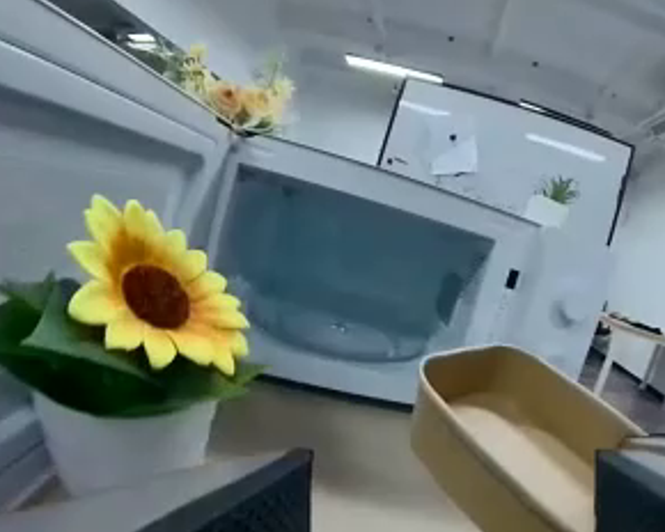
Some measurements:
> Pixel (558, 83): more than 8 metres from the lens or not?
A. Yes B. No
B
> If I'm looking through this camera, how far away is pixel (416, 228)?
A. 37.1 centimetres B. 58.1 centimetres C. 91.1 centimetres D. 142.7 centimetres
A
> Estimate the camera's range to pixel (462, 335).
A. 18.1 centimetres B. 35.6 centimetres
B
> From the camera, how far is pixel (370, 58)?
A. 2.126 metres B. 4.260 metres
B
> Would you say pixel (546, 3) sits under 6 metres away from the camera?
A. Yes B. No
A
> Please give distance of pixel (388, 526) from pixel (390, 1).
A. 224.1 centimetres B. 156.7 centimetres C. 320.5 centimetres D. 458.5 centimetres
D
